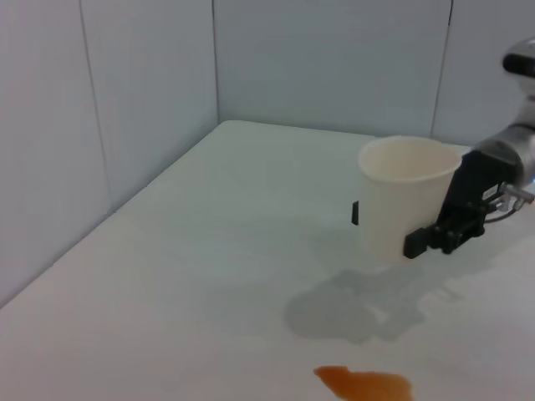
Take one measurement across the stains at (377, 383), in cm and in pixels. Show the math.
Real size ≈ 6.9 cm
Opposite edges: (323, 383), (410, 383)
Size in the image = 410 - 323 = 87 px
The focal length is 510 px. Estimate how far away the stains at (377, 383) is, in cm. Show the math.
Depth = focal length · real size / size in the image = 510 · 6.9 / 87 = 40.4 cm
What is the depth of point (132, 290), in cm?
50.7
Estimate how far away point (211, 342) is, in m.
0.45
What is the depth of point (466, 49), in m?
0.79
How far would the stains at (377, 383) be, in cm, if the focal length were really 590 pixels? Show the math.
Depth = focal length · real size / size in the image = 590 · 6.9 / 87 = 46.8 cm
